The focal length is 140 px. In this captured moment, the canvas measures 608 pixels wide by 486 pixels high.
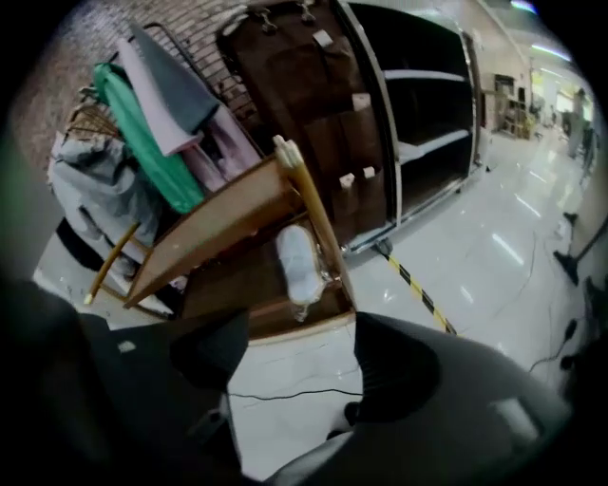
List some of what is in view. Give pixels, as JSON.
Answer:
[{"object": "wooden cart", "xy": [219, 222]}, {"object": "pale slipper", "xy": [297, 260]}]

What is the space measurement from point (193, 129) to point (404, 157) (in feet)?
2.17

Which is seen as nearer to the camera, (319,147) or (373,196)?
(319,147)

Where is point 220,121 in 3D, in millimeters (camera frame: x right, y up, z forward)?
(-254, 362, 320)

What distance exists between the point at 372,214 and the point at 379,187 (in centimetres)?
13.2

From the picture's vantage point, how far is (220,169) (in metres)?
0.44

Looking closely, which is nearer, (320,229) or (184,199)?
(320,229)

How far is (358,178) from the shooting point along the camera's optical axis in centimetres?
42.7

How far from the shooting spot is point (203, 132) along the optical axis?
31.0 centimetres

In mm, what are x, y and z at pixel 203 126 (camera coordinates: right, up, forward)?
(-274, 312, 277)

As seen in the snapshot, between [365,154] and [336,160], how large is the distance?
101mm

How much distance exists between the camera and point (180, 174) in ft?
1.05

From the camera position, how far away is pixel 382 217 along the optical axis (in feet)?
1.94

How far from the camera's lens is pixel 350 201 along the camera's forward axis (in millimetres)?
483

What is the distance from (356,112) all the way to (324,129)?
10.7 cm

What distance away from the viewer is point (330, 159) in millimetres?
385

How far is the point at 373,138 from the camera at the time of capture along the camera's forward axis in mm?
361

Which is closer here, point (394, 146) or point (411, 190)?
point (394, 146)
